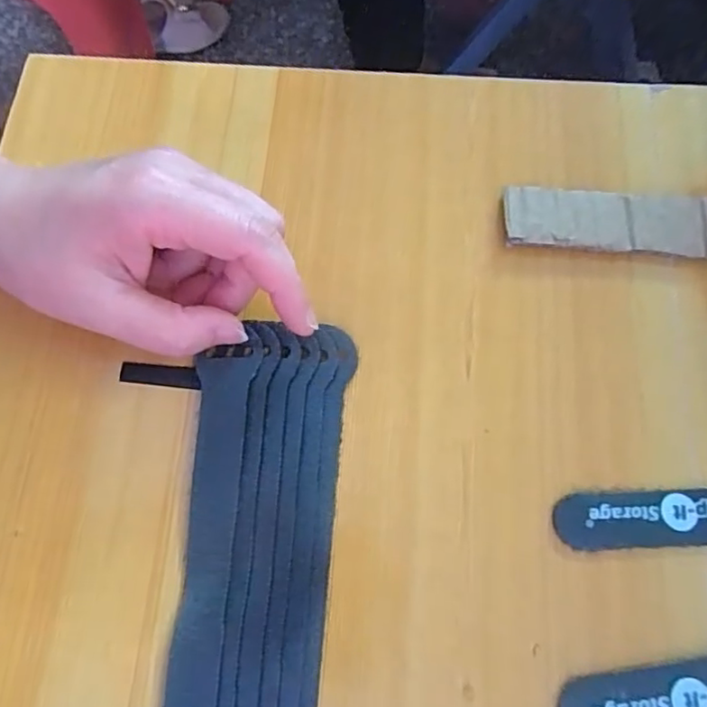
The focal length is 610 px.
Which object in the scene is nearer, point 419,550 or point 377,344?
point 419,550

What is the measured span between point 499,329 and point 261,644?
0.148 m

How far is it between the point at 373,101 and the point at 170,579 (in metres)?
0.224

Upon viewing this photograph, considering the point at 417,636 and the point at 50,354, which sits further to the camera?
the point at 50,354

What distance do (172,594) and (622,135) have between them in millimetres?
282

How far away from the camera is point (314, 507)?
0.221 metres

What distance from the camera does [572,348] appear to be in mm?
249

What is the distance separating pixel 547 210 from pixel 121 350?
187 millimetres

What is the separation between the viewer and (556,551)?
0.733 feet

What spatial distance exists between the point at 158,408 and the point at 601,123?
0.244m

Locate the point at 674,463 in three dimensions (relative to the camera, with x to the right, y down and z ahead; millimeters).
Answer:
(122, 42, 235)

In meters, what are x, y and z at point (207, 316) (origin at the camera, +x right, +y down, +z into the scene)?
(-0.053, -0.014, 0.219)

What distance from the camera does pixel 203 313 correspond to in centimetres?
21.9

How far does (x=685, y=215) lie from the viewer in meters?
0.263

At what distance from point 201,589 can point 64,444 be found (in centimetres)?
7.8

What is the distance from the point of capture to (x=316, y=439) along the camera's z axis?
0.754 feet

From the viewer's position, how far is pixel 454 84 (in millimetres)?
289

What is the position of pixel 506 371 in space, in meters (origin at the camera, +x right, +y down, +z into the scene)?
(0.061, 0.007, 0.246)

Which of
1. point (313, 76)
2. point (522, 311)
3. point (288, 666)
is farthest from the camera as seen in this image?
point (313, 76)

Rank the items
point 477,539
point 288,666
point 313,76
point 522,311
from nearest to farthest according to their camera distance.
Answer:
point 288,666 < point 477,539 < point 522,311 < point 313,76

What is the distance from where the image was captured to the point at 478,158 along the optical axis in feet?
0.913

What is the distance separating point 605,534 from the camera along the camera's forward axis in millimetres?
224

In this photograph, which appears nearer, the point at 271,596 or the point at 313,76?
the point at 271,596
